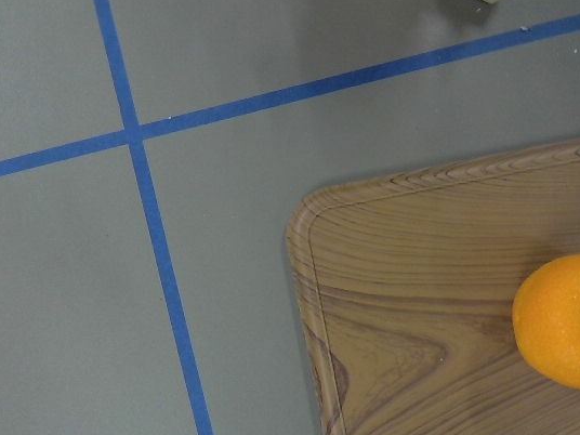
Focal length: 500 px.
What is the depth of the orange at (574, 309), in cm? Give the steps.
Physical size ~ 7.1 cm
Opposite edges: (574, 254), (574, 386)
Apparent size = 386 - 254 = 132 px
Distance = focal length * physical size / apparent size = 500 * 7.1 / 132 = 26.9 cm
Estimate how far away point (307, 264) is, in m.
0.319
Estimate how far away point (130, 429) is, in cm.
34.0
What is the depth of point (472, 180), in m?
0.314
